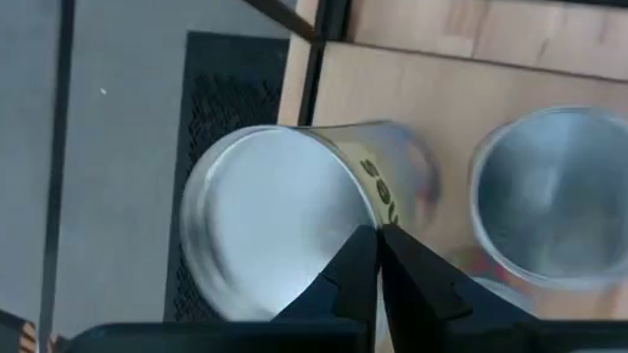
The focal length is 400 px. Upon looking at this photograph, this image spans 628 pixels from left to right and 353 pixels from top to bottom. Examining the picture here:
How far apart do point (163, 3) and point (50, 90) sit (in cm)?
60.2

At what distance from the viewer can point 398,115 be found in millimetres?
250

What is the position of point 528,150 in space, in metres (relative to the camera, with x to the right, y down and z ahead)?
(0.078, -0.009, 0.138)

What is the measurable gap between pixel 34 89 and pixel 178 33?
2.285ft

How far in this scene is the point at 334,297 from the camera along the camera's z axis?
0.215 ft

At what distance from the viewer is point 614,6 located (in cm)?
9.9

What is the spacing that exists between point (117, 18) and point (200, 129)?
3.234 ft

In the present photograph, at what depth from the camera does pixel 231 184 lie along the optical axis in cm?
14.1

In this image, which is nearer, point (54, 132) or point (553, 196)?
point (553, 196)

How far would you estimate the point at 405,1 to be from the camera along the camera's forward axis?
281 millimetres

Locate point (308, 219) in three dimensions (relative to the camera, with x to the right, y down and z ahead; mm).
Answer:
(-2, 15, 137)

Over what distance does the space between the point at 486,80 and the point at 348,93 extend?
0.282 feet

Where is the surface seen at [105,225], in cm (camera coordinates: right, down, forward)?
(-77.4, 18.4, 151.7)

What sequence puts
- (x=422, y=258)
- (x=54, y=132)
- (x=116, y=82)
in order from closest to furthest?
(x=422, y=258), (x=116, y=82), (x=54, y=132)

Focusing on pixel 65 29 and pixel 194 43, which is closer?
pixel 194 43

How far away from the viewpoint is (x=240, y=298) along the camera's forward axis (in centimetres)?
14.4

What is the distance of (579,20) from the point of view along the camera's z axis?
0.243m

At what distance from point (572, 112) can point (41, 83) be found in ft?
6.051

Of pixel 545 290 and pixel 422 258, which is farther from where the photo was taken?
pixel 545 290

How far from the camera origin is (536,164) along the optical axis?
138 mm

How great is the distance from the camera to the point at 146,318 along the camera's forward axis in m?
1.500

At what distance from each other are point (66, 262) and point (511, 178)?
6.028ft

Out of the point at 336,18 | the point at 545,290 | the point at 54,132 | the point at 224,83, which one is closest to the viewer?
the point at 545,290
